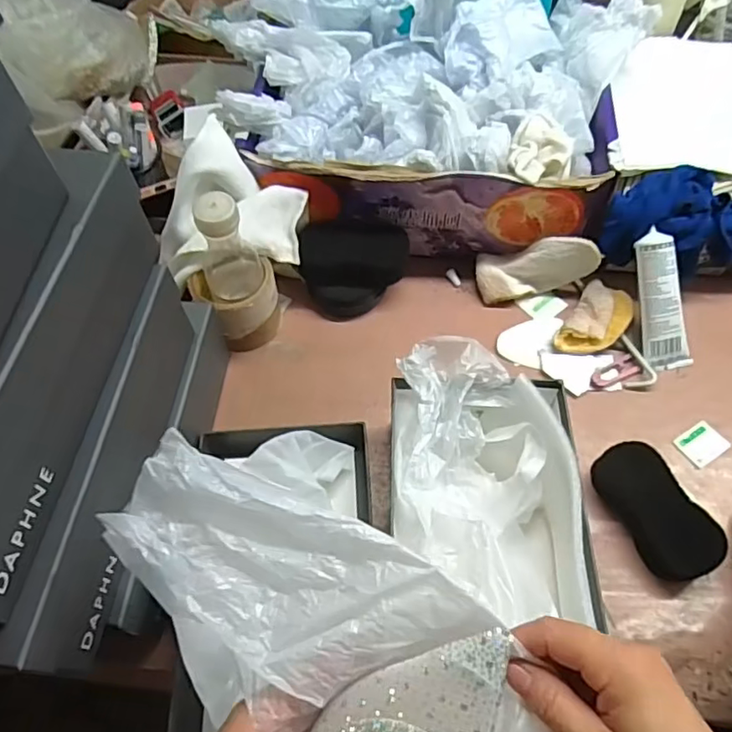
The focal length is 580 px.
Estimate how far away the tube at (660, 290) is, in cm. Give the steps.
Opposite edges: (651, 228), (672, 369)
Physical size ≈ 15.2 cm
Size in pixels = √((672 − 651)² + (369 − 228)²) = 143 px
Depth = focal length × physical size ÷ size in pixels = 580 × 15.2 ÷ 143 = 61.7 cm
